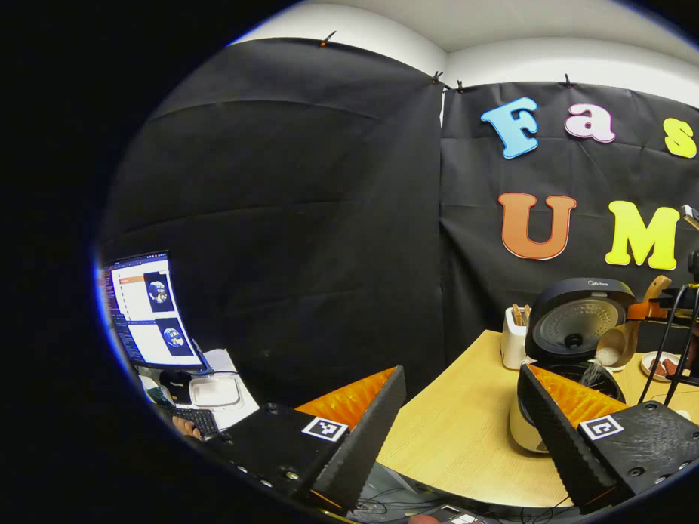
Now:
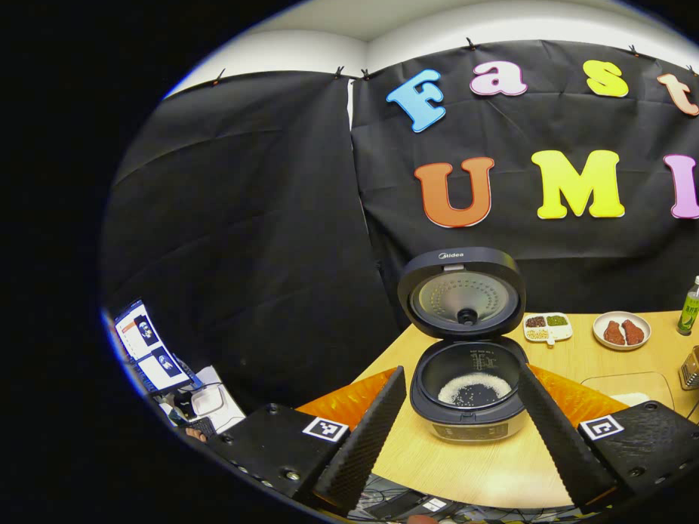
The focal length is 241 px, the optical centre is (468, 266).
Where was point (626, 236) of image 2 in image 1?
[673, 287]
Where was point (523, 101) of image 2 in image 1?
[609, 149]
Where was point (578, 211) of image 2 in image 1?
[639, 261]
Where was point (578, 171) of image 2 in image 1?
[645, 223]
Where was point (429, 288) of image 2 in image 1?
[561, 311]
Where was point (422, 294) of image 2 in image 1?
[549, 316]
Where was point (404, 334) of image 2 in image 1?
[468, 352]
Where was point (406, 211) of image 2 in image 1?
[482, 233]
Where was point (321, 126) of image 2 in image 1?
[413, 128]
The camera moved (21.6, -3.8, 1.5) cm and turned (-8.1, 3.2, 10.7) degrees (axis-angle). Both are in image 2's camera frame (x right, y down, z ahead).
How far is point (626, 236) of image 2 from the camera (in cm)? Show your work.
Same point in image 1: (673, 287)
Lens distortion: too large to triangulate
Estimated depth ≈ 75.3 cm
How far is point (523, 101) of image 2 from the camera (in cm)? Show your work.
Same point in image 1: (609, 149)
Lens distortion: too large to triangulate
Estimated depth ≈ 68.5 cm
